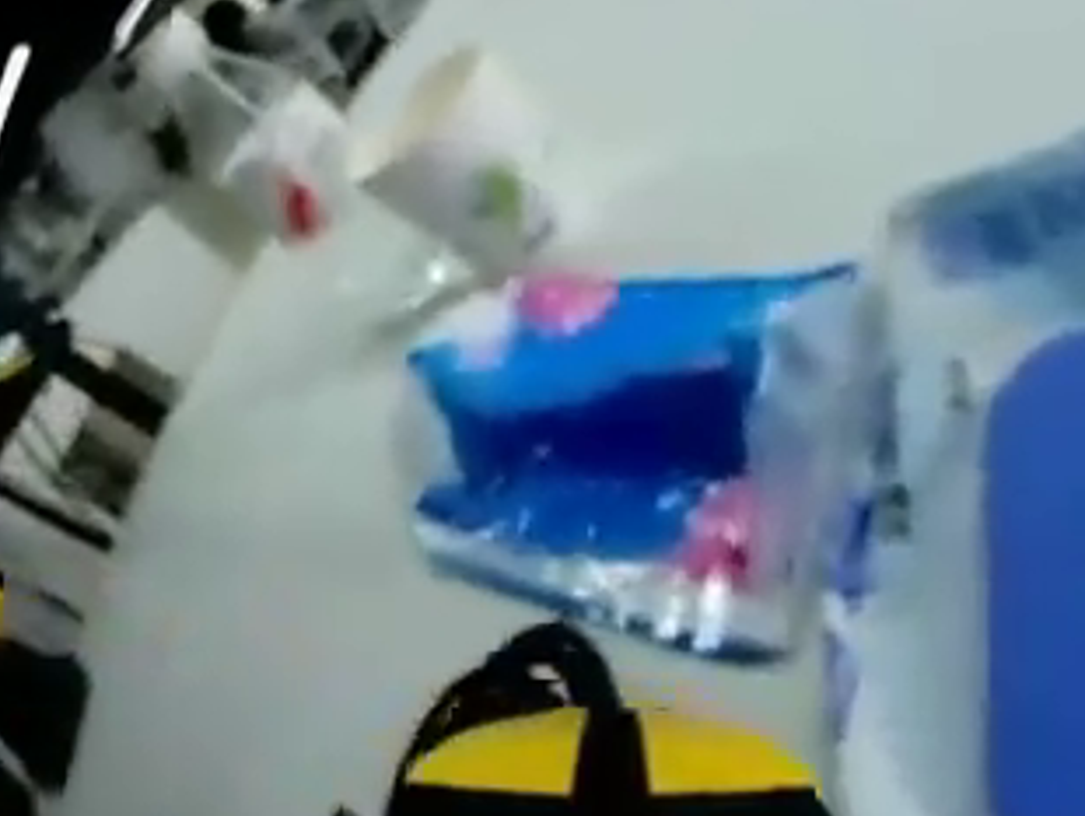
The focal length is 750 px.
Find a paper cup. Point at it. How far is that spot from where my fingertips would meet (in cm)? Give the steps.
Where the fingertips would meet: at (662, 690), depth ≈ 12.8 cm
Paper cup: at (460, 162), depth ≈ 24.8 cm
Forward = object depth − fingertip depth = 24.8 − 12.8 = 12.0 cm
Right of the fingertips ≈ -6.0 cm
Down from the fingertips ≈ -13.3 cm
Straight-line distance = √(forward² + right² + down²) = √(12.0² + (-6.0)² + (-13.3)²) = 18.9 cm
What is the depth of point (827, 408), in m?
0.169
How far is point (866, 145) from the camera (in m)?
0.225
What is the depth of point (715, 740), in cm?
9.6
